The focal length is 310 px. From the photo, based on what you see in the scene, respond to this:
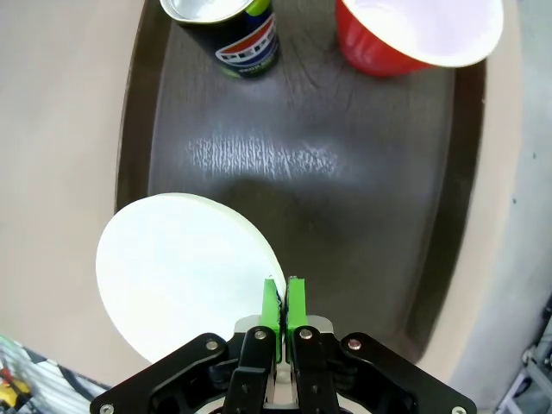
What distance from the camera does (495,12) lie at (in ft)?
0.369

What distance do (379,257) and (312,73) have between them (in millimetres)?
163

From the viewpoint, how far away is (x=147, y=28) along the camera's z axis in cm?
21.1

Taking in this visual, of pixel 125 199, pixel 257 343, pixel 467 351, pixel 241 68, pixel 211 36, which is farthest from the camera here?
pixel 467 351

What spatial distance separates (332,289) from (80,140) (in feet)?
0.903

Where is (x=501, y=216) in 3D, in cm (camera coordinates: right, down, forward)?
(21.5, 0.3, 25.1)

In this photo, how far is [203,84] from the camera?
0.237 meters

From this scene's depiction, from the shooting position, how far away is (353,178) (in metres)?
0.247

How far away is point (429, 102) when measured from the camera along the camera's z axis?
232 millimetres

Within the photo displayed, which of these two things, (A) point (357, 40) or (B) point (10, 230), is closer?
(A) point (357, 40)

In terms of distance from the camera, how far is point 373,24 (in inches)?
4.90

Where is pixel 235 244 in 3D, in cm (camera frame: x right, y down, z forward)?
(-2.3, 1.5, 15.5)

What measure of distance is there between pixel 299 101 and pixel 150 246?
0.157 metres

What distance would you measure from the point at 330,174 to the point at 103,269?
18.0cm

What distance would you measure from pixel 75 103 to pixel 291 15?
0.217m

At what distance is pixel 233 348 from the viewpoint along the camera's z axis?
0.331 feet

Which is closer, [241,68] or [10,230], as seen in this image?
[241,68]

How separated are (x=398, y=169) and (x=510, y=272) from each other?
141.3cm

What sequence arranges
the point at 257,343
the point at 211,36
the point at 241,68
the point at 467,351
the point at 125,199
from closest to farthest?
1. the point at 257,343
2. the point at 211,36
3. the point at 241,68
4. the point at 125,199
5. the point at 467,351

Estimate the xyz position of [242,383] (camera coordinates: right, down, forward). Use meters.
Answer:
(-0.010, 0.047, 0.078)

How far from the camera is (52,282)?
0.287m

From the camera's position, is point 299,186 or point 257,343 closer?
point 257,343

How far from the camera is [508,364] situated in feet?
4.312
